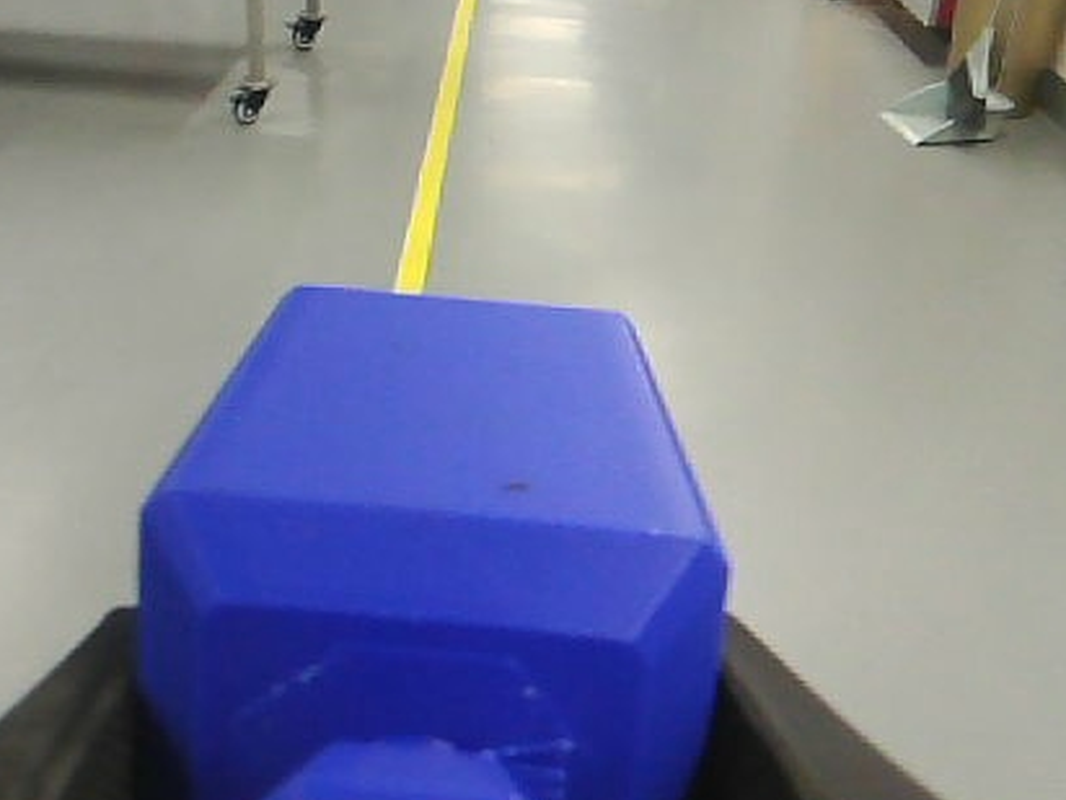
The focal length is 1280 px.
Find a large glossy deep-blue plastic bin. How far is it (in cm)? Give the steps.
Position in the image: (435, 560)
Endpoints: (141, 660), (715, 680)
Apparent size = sqrt((715 - 141)^2 + (680 - 660)^2) = 574 px
Actual size ≈ 4.5 cm
Distance from the camera = focal length * actual size / apparent size = 1280 * 4.5 / 574 = 10.0 cm
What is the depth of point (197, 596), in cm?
9.3
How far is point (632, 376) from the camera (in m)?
0.139
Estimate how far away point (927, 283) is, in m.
2.621
